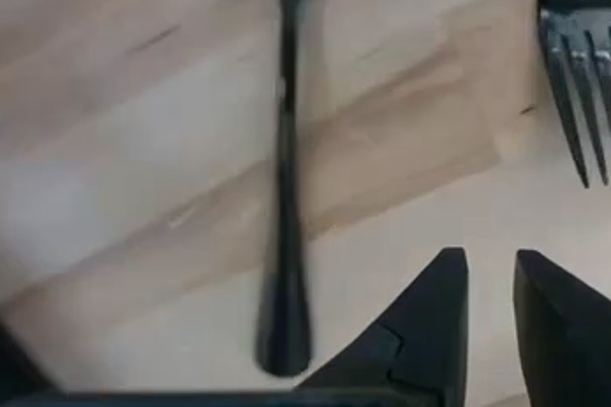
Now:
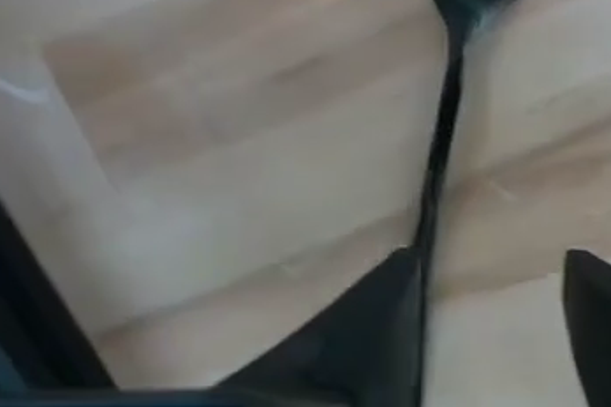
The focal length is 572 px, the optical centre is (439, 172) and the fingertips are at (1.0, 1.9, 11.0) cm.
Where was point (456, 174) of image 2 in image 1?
[305, 122]
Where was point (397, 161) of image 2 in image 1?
[250, 115]
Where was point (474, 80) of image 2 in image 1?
[308, 35]
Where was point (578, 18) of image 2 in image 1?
out of view
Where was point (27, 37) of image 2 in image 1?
out of view
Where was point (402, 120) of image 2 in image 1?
[249, 78]
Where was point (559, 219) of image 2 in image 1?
[404, 151]
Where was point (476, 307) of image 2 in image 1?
[342, 240]
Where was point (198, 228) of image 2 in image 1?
[80, 192]
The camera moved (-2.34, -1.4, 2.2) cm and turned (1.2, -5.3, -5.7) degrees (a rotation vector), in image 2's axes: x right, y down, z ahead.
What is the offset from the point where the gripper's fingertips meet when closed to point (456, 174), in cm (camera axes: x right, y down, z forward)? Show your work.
Same point in image 1: (305, 122)
Lens distortion: small
Without the rotation = (305, 122) rotated by (-1.2, 5.3, 5.7) degrees = (365, 125)
Disparity in x = 365 − 456 = -91 px
Pixels from centre = 365 − 439 = -74 px
Depth = (focal length × move right − pixels from centre × move ahead) / disparity = (572 × (-2.34) − (-74) × 2.2) / (-91) = (-1338.48 − (-162.8)) / (-91) = -1175.68 / (-91) = 12.9 cm
Right of the camera = (x − centre x) × depth / focal length = (456 − 439) × 12.9 / 572 = 0.4 cm
Down from the camera = (y − centre y) × depth / focal length = (174 − 172) × 12.9 / 572 = 0.0 cm
From the fingertips = (right, down, depth) − fingertips = (0.4, 0.0, 12.9) − (1.0, 1.9, 11.0) = (-0.6, -1.9, 1.9) cm
Would the fingertips close on that exact spot? no
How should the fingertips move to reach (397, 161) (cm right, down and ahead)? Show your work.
Same point in image 1: (250, 115)
Lens distortion: small
Without the rotation = (250, 115) rotated by (-1.2, 5.3, 5.7) degrees = (313, 113)
Disparity in x = 313 − 397 = -84 px
Pixels from centre = 313 − 439 = -126 px
Depth = (focal length × move right − pixels from centre × move ahead) / disparity = (572 × (-2.34) − (-126) × 2.2) / (-84) = (-1338.48 − (-277.2)) / (-84) = -1061.28 / (-84) = 12.6 cm
Right of the camera = (x − centre x) × depth / focal length = (397 − 439) × 12.6 / 572 = -0.9 cm
Down from the camera = (y − centre y) × depth / focal length = (161 − 172) × 12.6 / 572 = -0.2 cm
From the fingertips = (right, down, depth) − fingertips = (-0.9, -0.2, 12.6) − (1.0, 1.9, 11.0) = (-1.9, -2.1, 1.6) cm
Would the fingertips close on that exact spot? no
